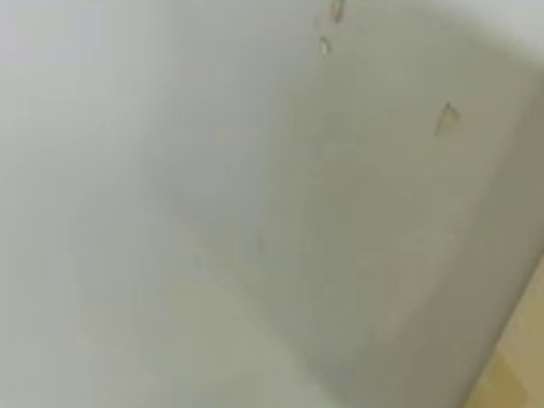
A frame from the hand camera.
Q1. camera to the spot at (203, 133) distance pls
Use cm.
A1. 23.5 cm

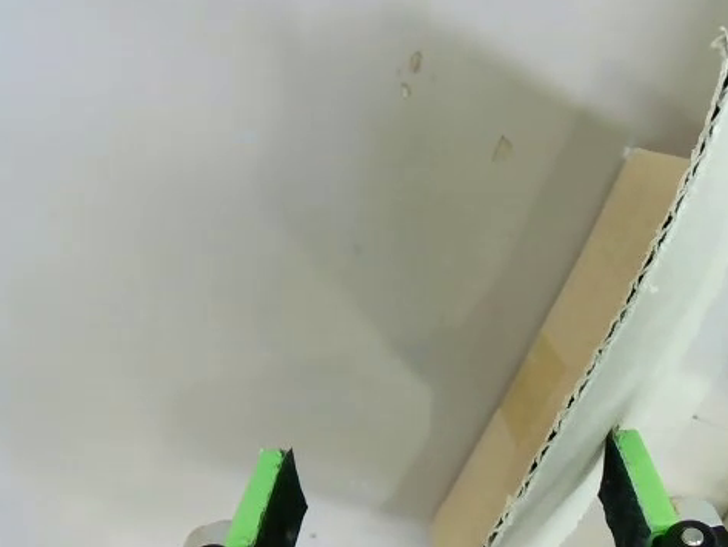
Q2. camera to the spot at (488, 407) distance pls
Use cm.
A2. 26.4 cm

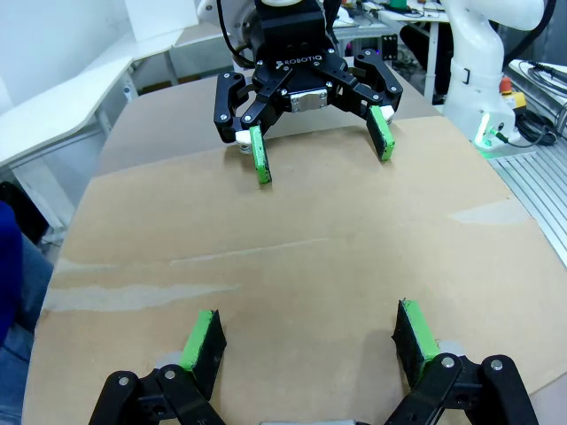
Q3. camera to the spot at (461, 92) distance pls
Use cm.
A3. 48.5 cm

